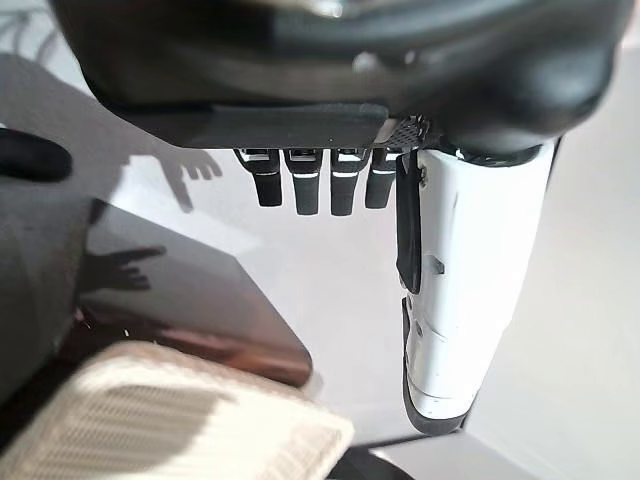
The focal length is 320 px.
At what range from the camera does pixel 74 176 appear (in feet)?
1.838

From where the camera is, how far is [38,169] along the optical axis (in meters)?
0.506

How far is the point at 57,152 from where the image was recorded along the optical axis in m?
0.531

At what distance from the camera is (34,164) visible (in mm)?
500
